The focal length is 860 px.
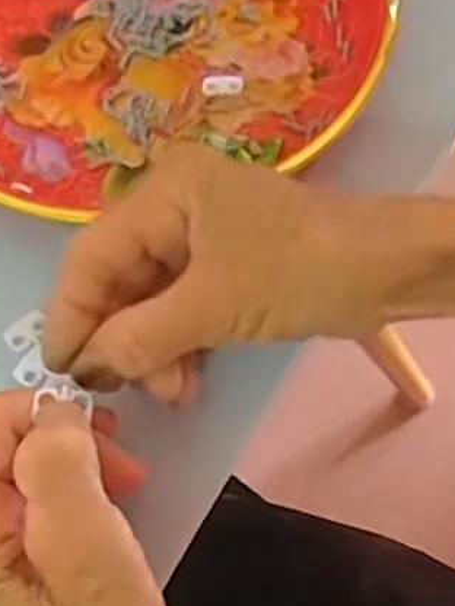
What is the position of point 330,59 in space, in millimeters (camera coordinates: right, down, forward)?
(47, -110, 388)

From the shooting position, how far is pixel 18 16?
425mm

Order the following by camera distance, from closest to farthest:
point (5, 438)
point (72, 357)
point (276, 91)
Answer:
point (5, 438) → point (72, 357) → point (276, 91)

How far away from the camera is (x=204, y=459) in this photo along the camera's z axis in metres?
0.33

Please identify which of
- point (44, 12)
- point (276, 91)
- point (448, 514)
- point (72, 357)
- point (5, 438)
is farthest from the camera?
point (448, 514)

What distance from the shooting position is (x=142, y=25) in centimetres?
40.9

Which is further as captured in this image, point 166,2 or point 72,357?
point 166,2

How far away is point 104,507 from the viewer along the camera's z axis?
0.24 m

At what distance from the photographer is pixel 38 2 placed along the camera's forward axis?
0.43 meters

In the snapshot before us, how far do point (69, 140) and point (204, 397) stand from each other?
5.29 inches

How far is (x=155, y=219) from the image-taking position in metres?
0.28

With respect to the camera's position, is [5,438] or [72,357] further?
[72,357]

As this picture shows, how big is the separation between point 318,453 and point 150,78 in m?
0.67

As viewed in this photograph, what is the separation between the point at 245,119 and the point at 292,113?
0.068 ft

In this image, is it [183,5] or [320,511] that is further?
[320,511]

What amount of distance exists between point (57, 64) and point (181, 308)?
189 mm

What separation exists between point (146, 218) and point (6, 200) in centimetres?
8.9

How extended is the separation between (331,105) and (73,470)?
8.20 inches

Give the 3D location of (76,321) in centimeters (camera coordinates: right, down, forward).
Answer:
(-5.0, 0.6, 29.0)

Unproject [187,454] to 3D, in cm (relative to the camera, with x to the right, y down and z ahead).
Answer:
(-1.5, 5.8, 32.7)

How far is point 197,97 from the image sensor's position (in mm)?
386

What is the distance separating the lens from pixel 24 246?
368 mm

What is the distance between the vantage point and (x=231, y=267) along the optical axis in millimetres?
263
